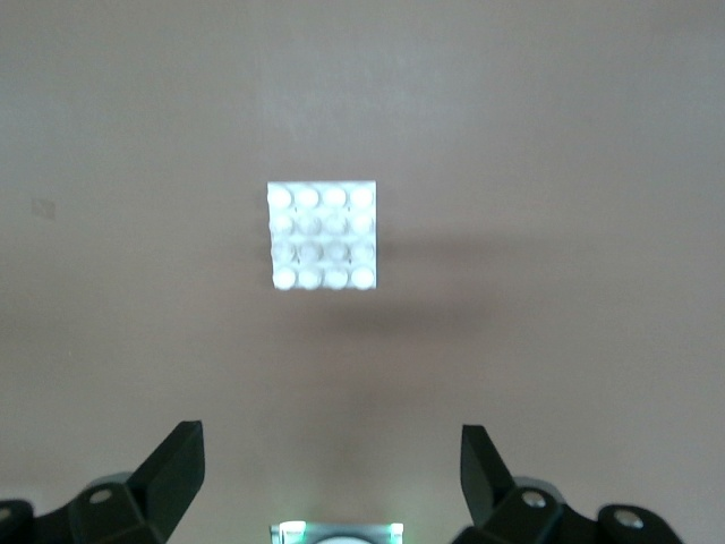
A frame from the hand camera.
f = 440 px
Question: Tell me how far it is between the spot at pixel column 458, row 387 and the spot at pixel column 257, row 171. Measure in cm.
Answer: ~37.4 cm

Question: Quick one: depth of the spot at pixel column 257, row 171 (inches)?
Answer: Estimated at 20.4 in.

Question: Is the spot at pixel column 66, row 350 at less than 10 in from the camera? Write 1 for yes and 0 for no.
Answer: 0

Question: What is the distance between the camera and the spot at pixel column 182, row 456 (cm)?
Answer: Depth: 13.3 cm.

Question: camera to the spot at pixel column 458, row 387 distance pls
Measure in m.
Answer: Approximately 0.581 m.

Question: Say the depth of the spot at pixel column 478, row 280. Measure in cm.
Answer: The spot at pixel column 478, row 280 sits about 54.3 cm away.

